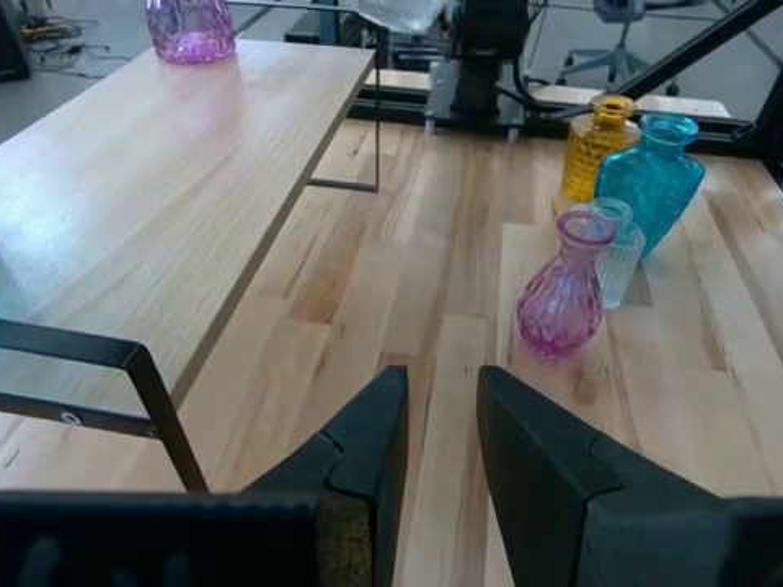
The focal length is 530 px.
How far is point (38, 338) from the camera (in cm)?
16.7
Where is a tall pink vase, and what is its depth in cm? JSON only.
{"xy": [204, 41], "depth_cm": 43.8}
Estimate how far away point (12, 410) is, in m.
0.20
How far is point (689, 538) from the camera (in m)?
0.04
